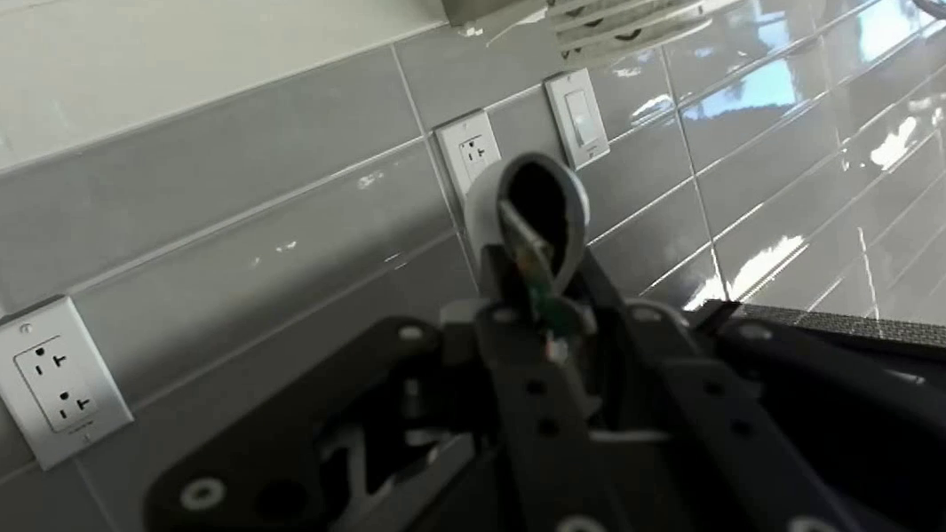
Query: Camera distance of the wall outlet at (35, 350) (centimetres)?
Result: 48.6 cm
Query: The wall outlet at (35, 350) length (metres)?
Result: 0.115 m
